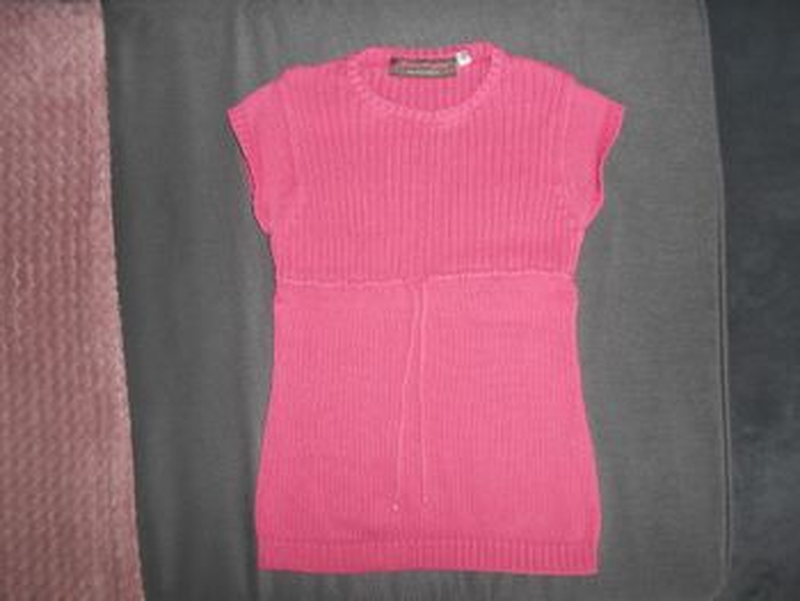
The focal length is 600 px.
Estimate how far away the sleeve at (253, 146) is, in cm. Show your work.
Opposite edges: (252, 93), (271, 234)
True span ≈ 17.5 cm
Apparent span = √((271 - 252)² + (234 - 93)²) = 142 px
Depth = focal length · true span / apparent span = 600 · 17.5 / 142 = 73.9 cm
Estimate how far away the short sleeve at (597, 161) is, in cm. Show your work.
Opposite edges: (573, 80), (587, 226)
True span ≈ 18.2 cm
Apparent span = √((587 - 573)² + (226 - 80)²) = 147 px
Depth = focal length · true span / apparent span = 600 · 18.2 / 147 = 74.3 cm
